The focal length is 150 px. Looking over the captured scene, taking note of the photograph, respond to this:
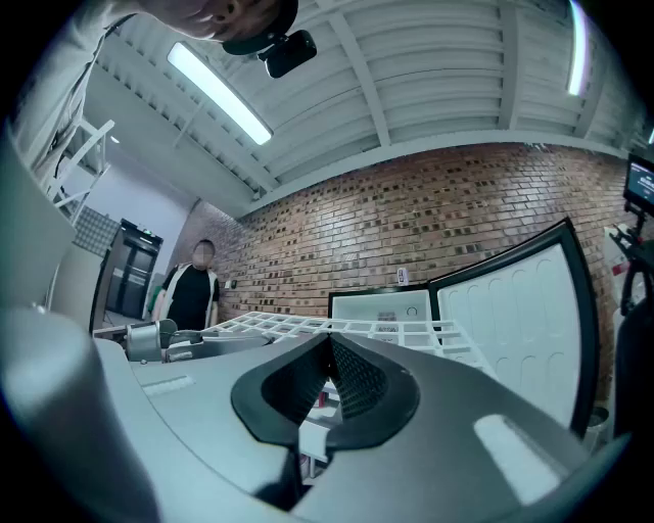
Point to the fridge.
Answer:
[382,304]

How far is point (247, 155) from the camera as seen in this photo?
1618mm

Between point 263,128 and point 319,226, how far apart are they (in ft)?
3.270

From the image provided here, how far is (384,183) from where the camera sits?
3.825 feet

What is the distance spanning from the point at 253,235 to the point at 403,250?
1.633 meters

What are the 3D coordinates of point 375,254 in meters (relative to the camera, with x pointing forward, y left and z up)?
(0.991, -0.307, 0.022)

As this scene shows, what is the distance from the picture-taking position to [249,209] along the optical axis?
207.4 centimetres

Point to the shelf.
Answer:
(388, 330)

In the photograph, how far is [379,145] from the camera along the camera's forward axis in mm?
1520

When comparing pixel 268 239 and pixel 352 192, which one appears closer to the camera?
pixel 352 192

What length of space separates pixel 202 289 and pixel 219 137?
1.669 meters

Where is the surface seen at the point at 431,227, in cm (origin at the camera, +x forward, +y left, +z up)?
(87.7, -66.2, 20.0)

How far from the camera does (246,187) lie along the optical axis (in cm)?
209.4

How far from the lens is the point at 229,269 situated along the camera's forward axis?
1.759 meters

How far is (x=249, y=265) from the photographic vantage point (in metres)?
1.573

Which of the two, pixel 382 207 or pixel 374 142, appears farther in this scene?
pixel 374 142

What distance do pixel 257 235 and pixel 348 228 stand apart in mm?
1153

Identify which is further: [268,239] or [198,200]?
[198,200]

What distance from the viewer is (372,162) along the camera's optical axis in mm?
1321
